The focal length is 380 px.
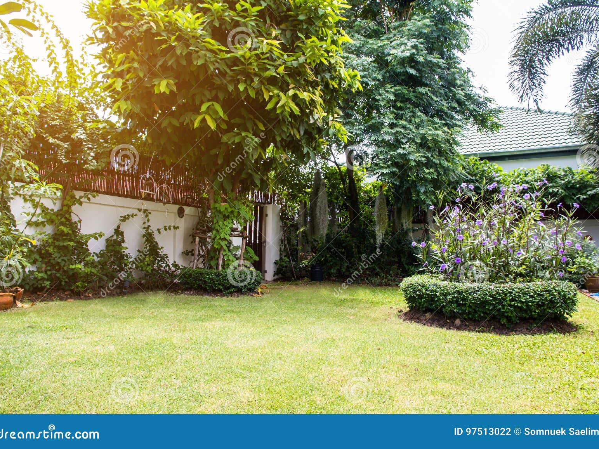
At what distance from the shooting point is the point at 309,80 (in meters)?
6.03

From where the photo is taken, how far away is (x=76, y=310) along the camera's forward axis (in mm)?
4869

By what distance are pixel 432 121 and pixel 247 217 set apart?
4.41m

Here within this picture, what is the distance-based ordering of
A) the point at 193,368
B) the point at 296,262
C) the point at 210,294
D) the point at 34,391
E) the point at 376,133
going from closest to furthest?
the point at 34,391, the point at 193,368, the point at 210,294, the point at 376,133, the point at 296,262

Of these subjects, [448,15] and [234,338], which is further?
[448,15]

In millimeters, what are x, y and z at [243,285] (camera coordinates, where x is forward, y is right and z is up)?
(6723, -998, -1088)

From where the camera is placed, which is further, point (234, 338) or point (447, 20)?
point (447, 20)

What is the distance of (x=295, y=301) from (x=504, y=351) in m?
3.42

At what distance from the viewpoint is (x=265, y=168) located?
260 inches

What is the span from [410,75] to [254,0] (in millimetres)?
4099

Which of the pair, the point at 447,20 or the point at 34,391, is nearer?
the point at 34,391

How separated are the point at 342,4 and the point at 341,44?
2.71 feet

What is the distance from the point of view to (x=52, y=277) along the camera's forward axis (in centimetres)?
561

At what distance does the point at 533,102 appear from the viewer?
7.22 meters

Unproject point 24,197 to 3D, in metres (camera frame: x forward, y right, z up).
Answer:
(5.20, -3.78, 0.37)

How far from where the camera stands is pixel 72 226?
582 centimetres

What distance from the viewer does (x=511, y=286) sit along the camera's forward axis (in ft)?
14.5

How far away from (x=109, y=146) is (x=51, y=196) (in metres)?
1.43

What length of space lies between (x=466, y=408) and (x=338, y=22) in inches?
348

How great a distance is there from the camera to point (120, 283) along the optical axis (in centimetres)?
636

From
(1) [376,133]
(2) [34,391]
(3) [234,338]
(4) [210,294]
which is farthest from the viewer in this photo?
(1) [376,133]

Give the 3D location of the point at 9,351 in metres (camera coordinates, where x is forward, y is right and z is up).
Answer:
(3.10, -2.37, -1.04)

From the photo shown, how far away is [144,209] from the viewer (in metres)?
7.12
